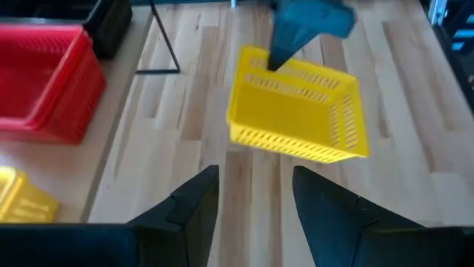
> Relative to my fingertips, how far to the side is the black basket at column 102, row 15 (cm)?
My estimate is 16.3 centimeters left.
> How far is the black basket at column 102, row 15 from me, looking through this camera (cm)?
Looks like 26.6 centimeters.
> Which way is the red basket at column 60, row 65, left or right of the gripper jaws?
Left!
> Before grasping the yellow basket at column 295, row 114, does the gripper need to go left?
nope
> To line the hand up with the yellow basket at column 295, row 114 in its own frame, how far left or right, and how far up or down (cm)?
Move the gripper 6.0 centimeters right and 2.3 centimeters down.
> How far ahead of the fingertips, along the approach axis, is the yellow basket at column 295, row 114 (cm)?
Looks like 19.7 centimeters.
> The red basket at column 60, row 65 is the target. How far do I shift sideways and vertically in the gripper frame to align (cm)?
In the end effector's frame, pointing the fingers straight at the red basket at column 60, row 65 calls for a shift of 17.0 centimeters left and 4.2 centimeters up.
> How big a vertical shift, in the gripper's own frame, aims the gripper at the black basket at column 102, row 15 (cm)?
About 9.1 centimeters up.
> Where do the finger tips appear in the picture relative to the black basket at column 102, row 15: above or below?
The finger tips appear below the black basket at column 102, row 15 in the picture.
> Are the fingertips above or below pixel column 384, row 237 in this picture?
The fingertips appear above pixel column 384, row 237 in the picture.
